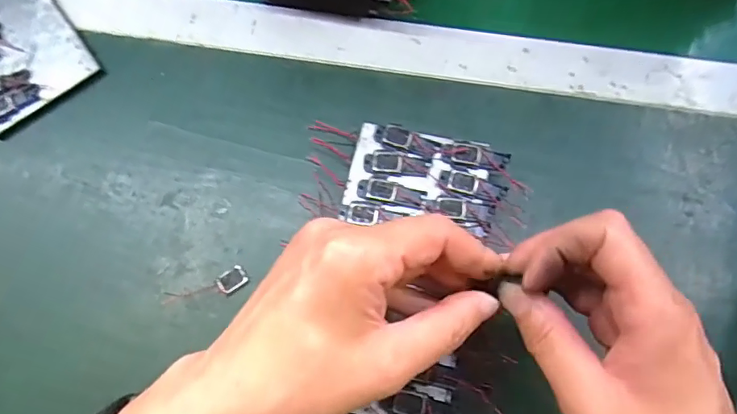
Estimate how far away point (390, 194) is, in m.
0.29
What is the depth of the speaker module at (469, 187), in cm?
29.1
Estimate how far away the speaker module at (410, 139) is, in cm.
29.9
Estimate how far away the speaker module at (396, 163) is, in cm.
29.6
